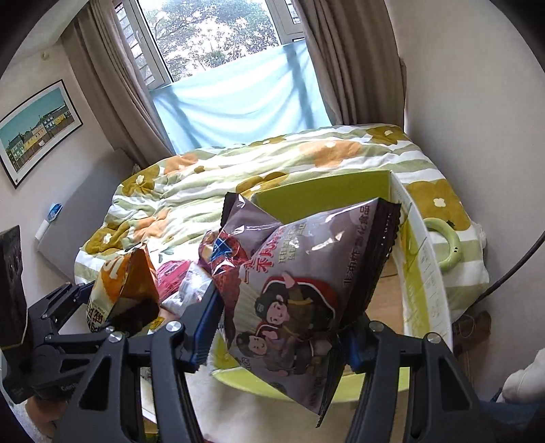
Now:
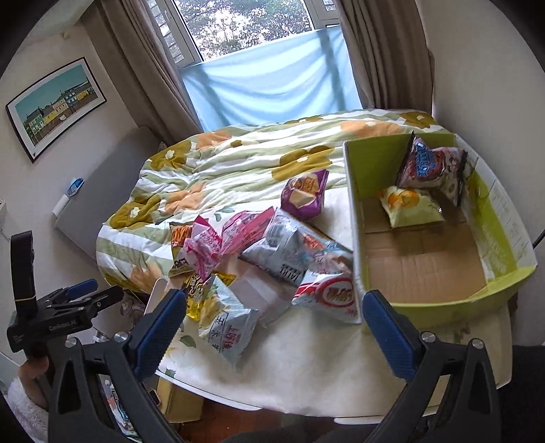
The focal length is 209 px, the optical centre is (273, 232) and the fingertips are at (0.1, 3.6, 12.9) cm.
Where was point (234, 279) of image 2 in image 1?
[162, 321]
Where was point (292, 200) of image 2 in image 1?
[203, 256]
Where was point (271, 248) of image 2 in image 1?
[179, 303]
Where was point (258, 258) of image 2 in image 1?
[172, 310]
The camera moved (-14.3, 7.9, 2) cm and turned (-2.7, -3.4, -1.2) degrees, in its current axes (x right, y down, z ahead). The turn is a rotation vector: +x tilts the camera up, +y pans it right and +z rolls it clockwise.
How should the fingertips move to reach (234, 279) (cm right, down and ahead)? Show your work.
Same point in image 1: (162, 321)
Lens distortion: too large to triangulate
Depth ≈ 36.3 cm
Right of the camera ≈ -7.0 cm
Down from the camera ≈ 8.5 cm
From the fingertips = (right, down, depth) − fingertips = (-7.0, 8.5, 36.3) − (0.1, 3.6, 12.9) = (-7.1, 4.9, 23.4) cm
Between the fingers? no
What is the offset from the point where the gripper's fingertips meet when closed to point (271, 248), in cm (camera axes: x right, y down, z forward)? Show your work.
Same point in image 1: (179, 303)
Lens distortion: too large to triangulate
Depth ≈ 31.3 cm
Right of the camera = (x − centre x) × depth / focal length = (271 − 273) × 31.3 / 209 = -0.3 cm
Down from the camera = (y − centre y) × depth / focal length = (248 − 232) × 31.3 / 209 = 2.4 cm
From the fingertips = (right, down, depth) − fingertips = (-0.3, 2.4, 31.3) − (0.1, 3.6, 12.9) = (-0.4, -1.2, 18.4) cm
Between the fingers? no
